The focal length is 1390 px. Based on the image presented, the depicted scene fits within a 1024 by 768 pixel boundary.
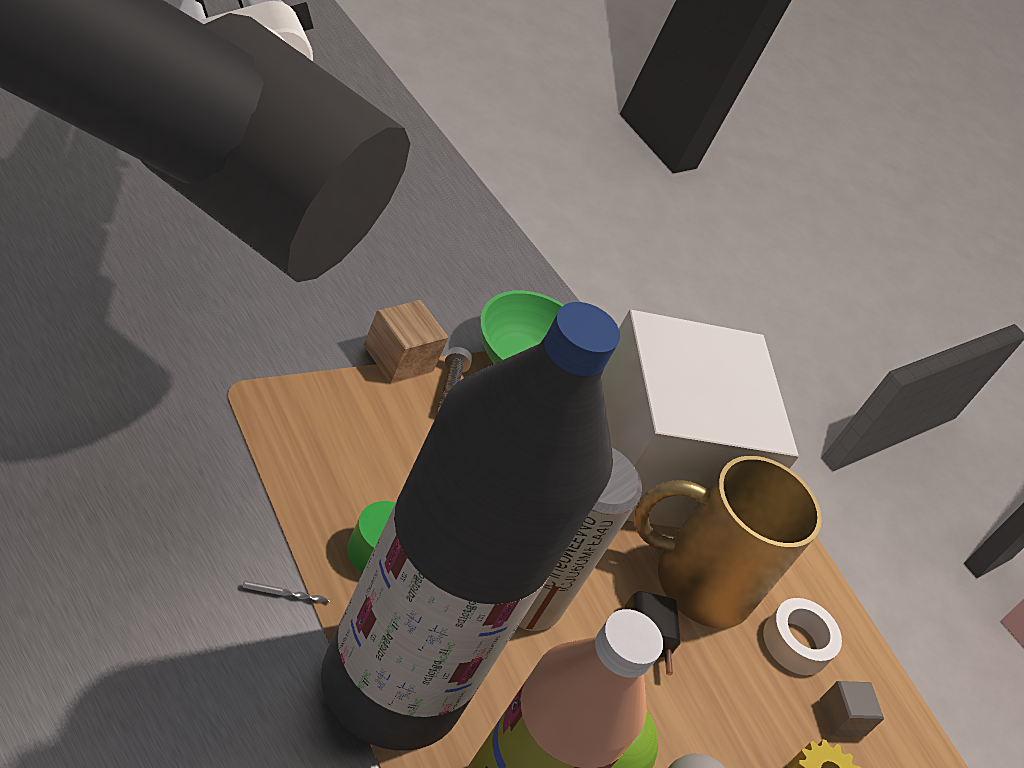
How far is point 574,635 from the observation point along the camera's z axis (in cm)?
89.3

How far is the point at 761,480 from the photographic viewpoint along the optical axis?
93.2 cm

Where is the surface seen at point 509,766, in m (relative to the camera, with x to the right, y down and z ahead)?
(-0.001, 0.199, 0.723)

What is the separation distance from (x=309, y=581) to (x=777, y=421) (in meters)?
0.335

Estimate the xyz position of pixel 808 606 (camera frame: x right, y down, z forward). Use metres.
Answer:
(0.203, 0.152, 0.953)

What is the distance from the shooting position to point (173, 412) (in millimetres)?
904

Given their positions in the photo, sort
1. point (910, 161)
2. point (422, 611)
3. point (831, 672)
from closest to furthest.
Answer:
point (422, 611)
point (831, 672)
point (910, 161)

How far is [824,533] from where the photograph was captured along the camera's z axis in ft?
7.661

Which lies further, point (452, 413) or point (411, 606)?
point (411, 606)

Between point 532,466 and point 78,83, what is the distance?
0.307 metres

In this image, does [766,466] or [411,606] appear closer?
[411,606]

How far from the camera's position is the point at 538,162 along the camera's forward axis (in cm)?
275.9

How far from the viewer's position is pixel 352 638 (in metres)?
0.760

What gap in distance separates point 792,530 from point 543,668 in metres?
0.289

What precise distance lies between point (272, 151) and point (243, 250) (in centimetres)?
29.0

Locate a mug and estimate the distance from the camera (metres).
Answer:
(722, 548), 0.889 metres

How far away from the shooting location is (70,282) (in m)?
0.948

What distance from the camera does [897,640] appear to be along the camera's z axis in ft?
7.313
